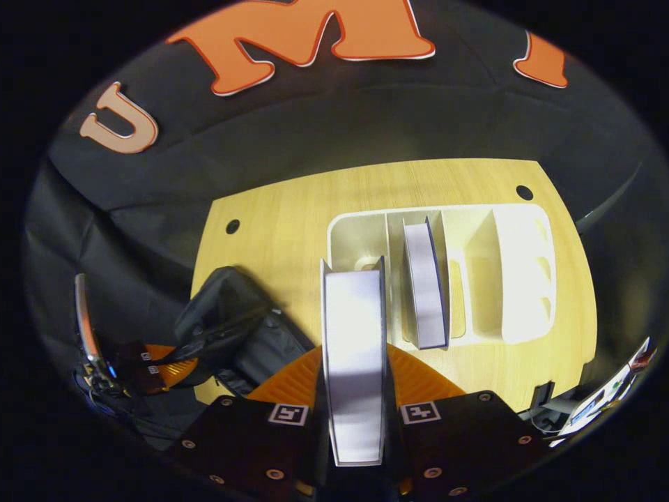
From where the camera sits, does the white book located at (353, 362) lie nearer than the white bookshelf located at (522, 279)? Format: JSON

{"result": true}

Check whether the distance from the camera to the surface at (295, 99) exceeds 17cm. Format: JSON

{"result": true}

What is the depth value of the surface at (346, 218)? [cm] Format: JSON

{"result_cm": 32.2}

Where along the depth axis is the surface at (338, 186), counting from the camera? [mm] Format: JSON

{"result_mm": 590}

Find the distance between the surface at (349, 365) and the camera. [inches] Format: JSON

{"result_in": 4.3}

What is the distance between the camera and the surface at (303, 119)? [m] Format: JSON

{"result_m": 0.374}

